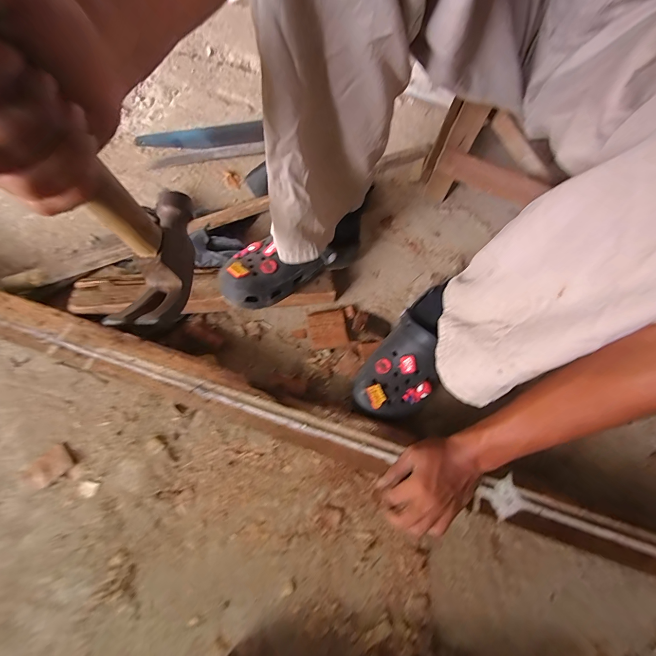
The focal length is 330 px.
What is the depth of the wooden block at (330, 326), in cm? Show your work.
Endpoints: (306, 331), (348, 331)
Physical span ≈ 7.0 cm
Apparent span = 348 - 306 = 42 px
Distance = focal length · physical span / apparent span = 330 · 7.0 / 42 = 55.0 cm
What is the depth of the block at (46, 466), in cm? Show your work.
Endpoints: (29, 483), (71, 450)
Physical span ≈ 7.5 cm
Apparent span = √((71 - 29)² + (483 - 450)²) = 53 px
Distance = focal length · physical span / apparent span = 330 · 7.5 / 53 = 46.7 cm
